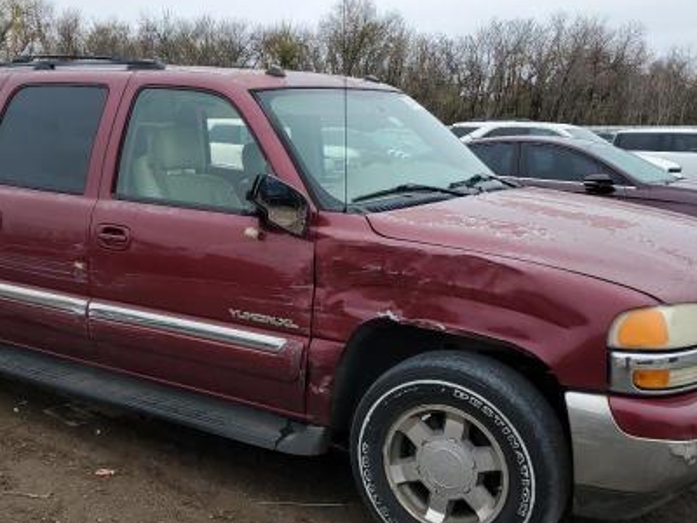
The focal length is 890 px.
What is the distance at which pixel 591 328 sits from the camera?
2.98 m

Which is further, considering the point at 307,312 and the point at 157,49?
the point at 157,49

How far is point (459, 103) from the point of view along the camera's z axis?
136 feet

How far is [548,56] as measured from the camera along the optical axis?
42915 mm

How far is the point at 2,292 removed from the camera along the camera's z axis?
4469mm

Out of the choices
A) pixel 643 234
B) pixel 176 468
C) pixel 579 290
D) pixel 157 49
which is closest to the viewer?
pixel 579 290

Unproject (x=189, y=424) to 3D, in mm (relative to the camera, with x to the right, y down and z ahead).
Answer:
(-704, 720, 3845)

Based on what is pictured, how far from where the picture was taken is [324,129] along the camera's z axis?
3.98m

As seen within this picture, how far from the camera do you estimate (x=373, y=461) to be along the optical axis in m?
3.44

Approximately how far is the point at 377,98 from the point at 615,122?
40994mm

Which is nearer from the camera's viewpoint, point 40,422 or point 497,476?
point 497,476

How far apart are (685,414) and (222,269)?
1832 millimetres

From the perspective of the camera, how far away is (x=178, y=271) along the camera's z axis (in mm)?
3794

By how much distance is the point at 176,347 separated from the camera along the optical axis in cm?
387

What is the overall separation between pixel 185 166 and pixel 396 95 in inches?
53.6

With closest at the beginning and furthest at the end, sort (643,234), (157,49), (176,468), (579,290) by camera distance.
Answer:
(579,290)
(643,234)
(176,468)
(157,49)

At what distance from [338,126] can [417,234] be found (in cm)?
93

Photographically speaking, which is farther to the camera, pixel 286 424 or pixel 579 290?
pixel 286 424

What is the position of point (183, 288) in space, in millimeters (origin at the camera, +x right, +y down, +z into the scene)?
(-712, 116, 3789)

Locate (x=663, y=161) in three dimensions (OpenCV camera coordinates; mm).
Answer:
(6143, -1946, 18071)

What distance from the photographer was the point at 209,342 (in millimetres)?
3752

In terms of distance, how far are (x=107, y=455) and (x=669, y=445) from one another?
8.68ft

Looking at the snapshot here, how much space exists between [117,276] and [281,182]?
40.3 inches
